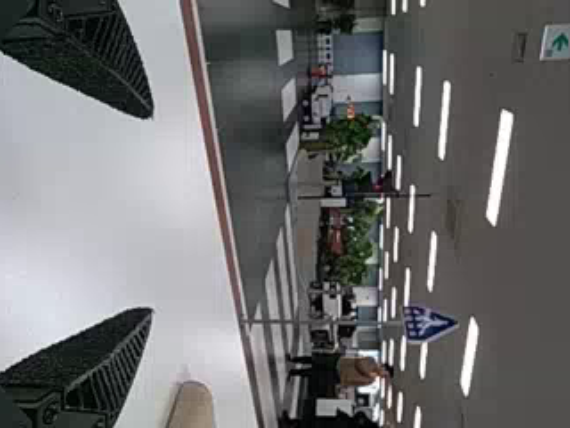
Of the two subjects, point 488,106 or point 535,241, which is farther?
point 488,106

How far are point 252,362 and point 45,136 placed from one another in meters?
4.178

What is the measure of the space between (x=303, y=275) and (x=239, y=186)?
4910 mm

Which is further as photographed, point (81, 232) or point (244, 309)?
point (244, 309)

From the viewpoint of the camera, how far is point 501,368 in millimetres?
4127

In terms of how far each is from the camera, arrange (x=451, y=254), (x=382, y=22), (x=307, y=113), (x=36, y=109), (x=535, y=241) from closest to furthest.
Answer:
1. (x=36, y=109)
2. (x=535, y=241)
3. (x=451, y=254)
4. (x=307, y=113)
5. (x=382, y=22)

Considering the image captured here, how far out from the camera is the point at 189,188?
0.574m

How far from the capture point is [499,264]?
4129 mm

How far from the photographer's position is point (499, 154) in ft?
12.851

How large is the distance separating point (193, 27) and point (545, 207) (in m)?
3.151

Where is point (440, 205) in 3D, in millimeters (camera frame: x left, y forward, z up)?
(-2768, 6702, 142)

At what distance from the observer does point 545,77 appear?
9.996 feet

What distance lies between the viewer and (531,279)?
3.389 m

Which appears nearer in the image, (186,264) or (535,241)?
(186,264)

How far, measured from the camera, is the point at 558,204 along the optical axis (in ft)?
9.569

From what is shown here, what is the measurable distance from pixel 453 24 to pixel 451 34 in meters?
0.184

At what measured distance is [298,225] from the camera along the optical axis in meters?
7.827

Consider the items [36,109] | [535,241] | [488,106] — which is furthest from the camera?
[488,106]

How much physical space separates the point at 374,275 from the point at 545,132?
983.7cm

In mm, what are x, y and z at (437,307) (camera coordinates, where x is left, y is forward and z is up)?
(-2849, 7061, -1750)

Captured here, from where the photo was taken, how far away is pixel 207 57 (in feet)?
10.360

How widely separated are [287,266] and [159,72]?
615.6 centimetres

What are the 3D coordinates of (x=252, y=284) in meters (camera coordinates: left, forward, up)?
(0.361, 4.335, -0.785)
